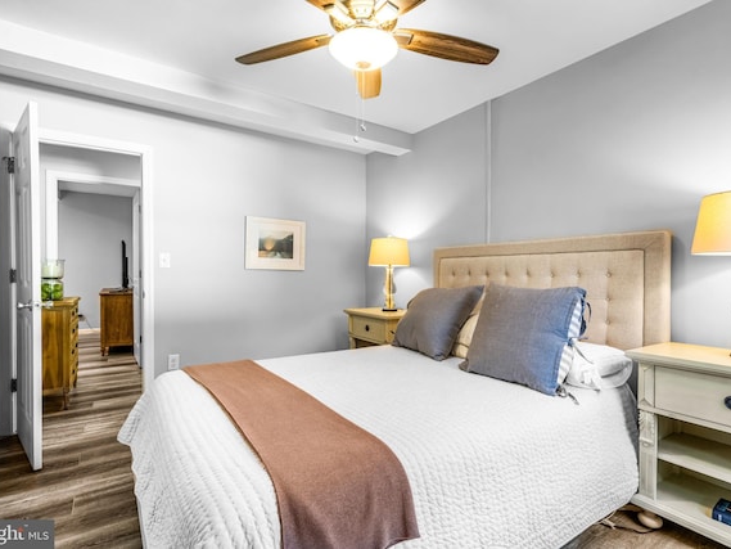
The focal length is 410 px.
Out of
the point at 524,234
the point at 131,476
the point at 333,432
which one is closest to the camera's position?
the point at 333,432

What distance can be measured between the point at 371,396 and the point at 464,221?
1.90 meters

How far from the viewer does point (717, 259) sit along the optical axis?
72.3 inches

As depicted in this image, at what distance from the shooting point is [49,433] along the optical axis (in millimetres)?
2806

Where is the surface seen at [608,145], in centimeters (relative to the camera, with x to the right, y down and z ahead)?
(136, -72, 224)

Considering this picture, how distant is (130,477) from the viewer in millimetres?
2239

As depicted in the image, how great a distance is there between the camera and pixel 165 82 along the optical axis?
2591mm

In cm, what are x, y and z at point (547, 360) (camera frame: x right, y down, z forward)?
(78, 37, 172)

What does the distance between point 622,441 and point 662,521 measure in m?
0.41

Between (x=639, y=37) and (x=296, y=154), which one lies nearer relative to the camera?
(x=639, y=37)

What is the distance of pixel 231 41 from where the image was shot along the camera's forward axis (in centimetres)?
228

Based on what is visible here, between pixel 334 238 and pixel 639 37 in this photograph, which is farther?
pixel 334 238

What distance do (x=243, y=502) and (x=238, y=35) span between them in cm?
225

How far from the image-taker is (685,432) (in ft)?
6.19

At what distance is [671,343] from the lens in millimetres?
1876

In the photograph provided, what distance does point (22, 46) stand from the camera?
2180 millimetres

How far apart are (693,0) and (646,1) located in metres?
0.21

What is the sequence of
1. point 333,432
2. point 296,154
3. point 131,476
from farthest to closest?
point 296,154 > point 131,476 > point 333,432

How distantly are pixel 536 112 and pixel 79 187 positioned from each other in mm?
6309

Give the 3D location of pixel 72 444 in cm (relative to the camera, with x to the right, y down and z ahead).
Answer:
(-187, 108, 265)

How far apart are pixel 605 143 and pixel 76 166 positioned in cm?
437

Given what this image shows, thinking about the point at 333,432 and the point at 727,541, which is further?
the point at 727,541

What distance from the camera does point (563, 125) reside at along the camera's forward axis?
2.46 m
